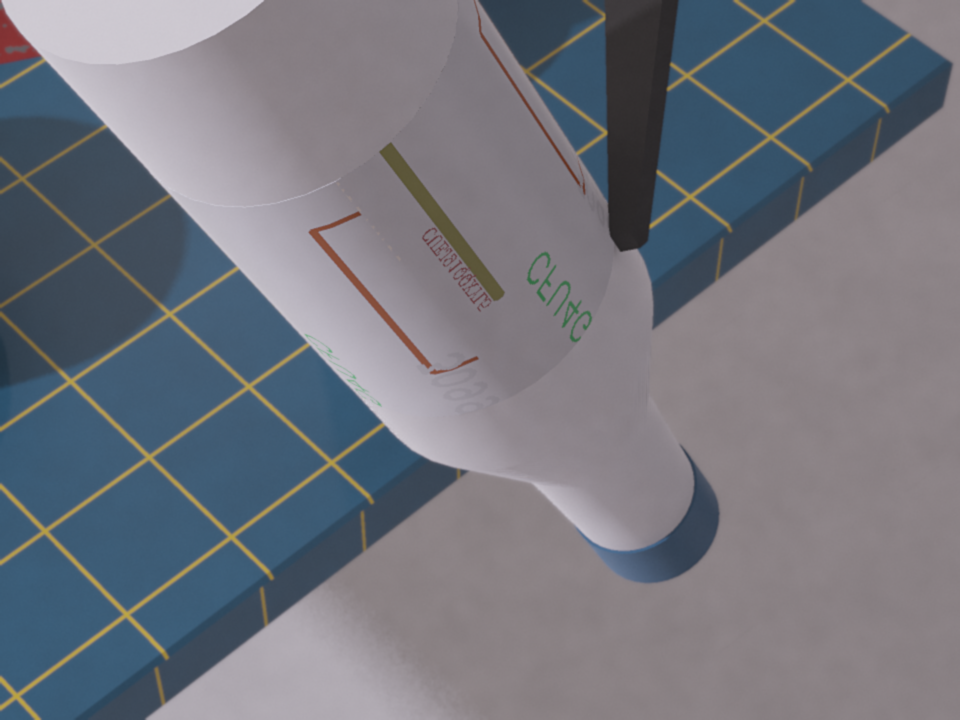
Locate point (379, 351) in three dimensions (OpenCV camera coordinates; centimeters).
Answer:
(-1.7, -0.1, 41.0)

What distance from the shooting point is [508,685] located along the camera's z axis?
1597 millimetres

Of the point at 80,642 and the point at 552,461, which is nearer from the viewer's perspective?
the point at 552,461

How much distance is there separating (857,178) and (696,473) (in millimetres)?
1389

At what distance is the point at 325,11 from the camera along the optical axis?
1.123 ft

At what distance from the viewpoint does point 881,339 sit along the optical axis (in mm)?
1777

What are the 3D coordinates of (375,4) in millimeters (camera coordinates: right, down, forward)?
(-15, -53, 350)

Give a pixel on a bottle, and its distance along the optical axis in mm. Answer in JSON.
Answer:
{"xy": [409, 235], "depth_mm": 383}

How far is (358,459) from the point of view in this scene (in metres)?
0.828

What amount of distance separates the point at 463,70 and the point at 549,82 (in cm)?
56.8

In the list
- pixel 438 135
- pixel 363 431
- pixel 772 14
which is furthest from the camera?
pixel 772 14

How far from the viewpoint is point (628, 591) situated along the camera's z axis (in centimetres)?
164.2

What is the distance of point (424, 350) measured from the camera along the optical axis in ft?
1.344

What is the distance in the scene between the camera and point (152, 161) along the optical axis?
1.211 feet

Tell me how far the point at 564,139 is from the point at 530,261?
0.028 meters

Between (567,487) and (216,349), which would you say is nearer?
(567,487)

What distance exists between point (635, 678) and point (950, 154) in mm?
550

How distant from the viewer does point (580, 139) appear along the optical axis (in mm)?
920
